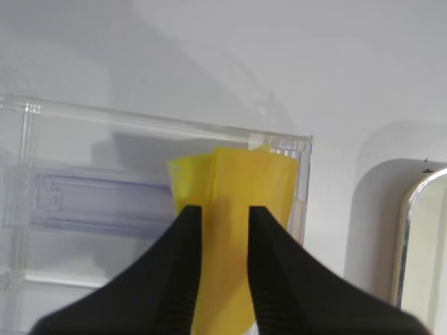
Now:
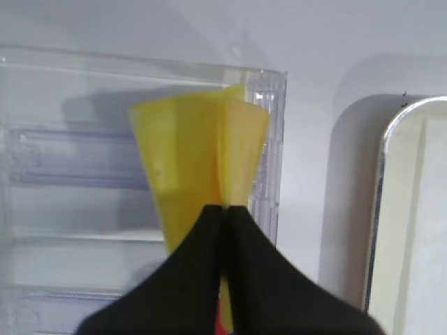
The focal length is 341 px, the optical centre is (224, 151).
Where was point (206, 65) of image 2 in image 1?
[233, 122]
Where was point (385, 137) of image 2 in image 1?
[408, 204]
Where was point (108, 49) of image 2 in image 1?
[140, 102]
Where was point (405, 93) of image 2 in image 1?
[426, 159]
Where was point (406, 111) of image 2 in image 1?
[429, 179]
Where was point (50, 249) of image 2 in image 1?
[62, 297]
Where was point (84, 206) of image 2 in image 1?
[100, 254]
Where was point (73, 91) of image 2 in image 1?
[103, 140]
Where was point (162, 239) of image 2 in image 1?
hidden
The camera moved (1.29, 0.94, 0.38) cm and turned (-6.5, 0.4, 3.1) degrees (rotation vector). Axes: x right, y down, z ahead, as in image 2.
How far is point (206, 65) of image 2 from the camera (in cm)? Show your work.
Same point in image 1: (233, 122)
Lens distortion: small
With the camera's turn undone = (233, 122) rotated by (6.5, -0.4, -3.1) degrees = (228, 82)
Disparity in x = 228 - 206 = 22 px
Pixels from centre = 228 - 224 = 4 px
Depth = (focal length × move right - pixels from centre × move ahead) / disparity = (341 × 1.29 - 4 × 0.38) / 22 = (439.89 - 1.52) / 22 = 438.37 / 22 = 19.9 cm
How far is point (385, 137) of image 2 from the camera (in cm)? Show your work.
Same point in image 1: (408, 204)
Lens distortion: small
With the camera's turn undone = (408, 204) rotated by (6.5, -0.4, -3.1) degrees = (405, 155)
Disparity in x = 405 - 385 = 20 px
Pixels from centre = 405 - 224 = 181 px
Depth = (focal length × move right - pixels from centre × move ahead) / disparity = (341 × 1.29 - 181 × 0.38) / 20 = (439.89 - 68.78) / 20 = 371.11 / 20 = 18.6 cm
